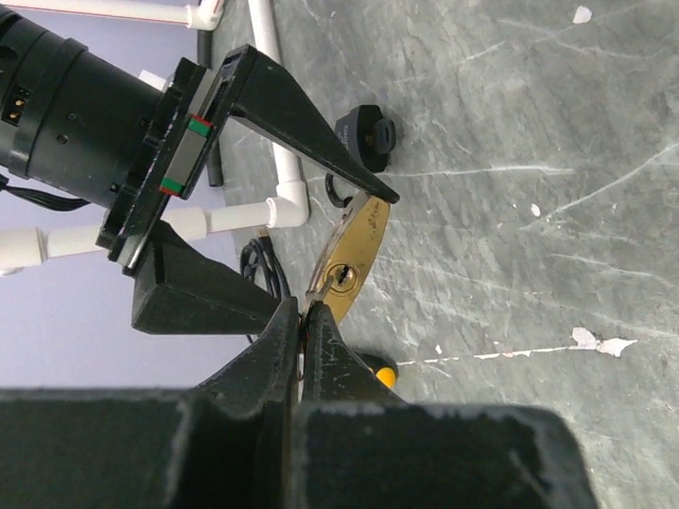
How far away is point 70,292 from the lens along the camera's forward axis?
0.646 meters

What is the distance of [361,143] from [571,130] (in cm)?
16.8

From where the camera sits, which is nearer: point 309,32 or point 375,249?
point 375,249

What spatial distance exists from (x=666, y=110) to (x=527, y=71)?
82 millimetres

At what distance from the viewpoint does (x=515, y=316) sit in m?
0.303

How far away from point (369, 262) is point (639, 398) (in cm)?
17.0

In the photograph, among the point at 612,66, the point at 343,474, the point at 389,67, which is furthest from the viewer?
the point at 389,67

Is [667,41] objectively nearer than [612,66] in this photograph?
Yes

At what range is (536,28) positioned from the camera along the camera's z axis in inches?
10.47

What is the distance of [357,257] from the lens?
0.618 feet

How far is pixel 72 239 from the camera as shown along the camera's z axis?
0.400m

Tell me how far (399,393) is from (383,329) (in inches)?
2.39

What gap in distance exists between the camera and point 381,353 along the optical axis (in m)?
0.440

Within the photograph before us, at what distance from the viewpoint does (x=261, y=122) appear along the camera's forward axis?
0.554 feet

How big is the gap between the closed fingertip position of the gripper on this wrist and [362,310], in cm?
31.5

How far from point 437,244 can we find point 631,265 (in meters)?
0.142

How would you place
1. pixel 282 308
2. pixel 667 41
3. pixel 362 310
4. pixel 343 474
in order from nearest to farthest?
pixel 343 474
pixel 282 308
pixel 667 41
pixel 362 310

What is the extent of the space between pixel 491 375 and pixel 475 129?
172mm

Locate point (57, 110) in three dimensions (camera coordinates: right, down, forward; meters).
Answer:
(-0.102, -0.052, 0.163)

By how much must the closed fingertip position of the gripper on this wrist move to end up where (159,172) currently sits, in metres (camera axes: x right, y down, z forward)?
(-0.055, -0.048, 0.013)

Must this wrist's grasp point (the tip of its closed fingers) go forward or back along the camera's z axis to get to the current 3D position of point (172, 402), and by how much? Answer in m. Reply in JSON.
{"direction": "back", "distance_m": 0.115}

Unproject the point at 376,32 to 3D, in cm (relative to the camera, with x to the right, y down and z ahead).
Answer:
(3.1, -18.9, 39.0)

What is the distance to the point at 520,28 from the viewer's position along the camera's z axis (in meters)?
0.275

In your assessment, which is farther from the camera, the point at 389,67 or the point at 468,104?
the point at 389,67

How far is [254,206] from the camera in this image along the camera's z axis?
19.42 inches

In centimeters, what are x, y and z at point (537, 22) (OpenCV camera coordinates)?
(11.4, -13.3, 26.5)

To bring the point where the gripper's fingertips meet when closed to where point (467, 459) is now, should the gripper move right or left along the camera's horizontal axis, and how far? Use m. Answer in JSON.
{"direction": "right", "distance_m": 0.018}
